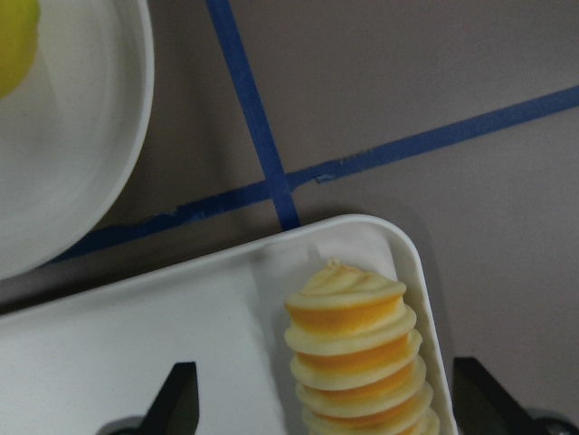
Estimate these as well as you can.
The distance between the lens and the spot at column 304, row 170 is 21 cm.
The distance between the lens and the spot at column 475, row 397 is 13 cm.
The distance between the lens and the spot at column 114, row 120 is 19 cm.
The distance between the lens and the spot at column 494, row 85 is 20 cm.
